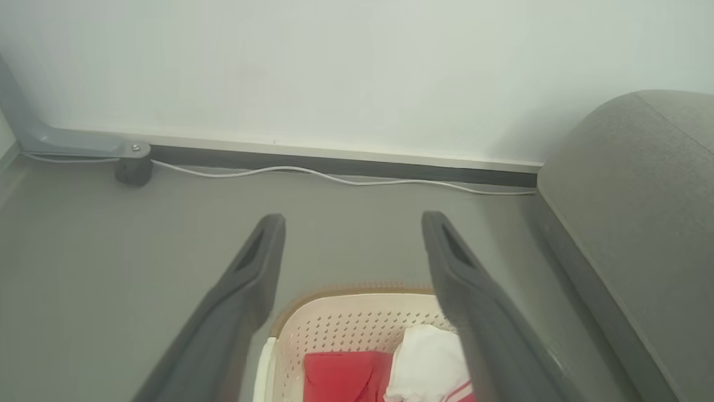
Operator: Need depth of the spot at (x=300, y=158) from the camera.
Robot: Roughly 0.719 m.
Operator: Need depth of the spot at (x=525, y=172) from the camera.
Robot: Roughly 0.816 m.
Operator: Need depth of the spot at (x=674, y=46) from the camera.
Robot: Roughly 0.617 m.
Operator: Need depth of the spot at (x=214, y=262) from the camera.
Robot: Roughly 0.560 m.
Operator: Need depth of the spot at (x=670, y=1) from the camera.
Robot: Roughly 0.553 m.
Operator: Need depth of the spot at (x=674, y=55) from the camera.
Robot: Roughly 0.632 m.
